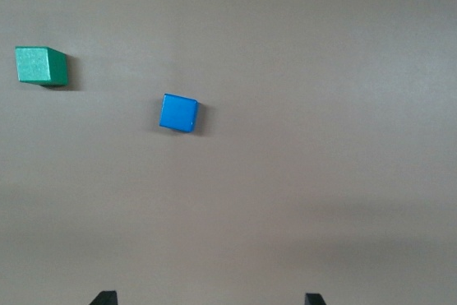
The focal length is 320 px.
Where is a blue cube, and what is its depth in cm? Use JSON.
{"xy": [179, 109], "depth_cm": 48.1}
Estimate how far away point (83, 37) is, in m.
0.505
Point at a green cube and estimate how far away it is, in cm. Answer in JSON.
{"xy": [42, 65], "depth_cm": 46.6}
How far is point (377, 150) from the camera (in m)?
0.542
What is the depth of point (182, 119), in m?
0.484
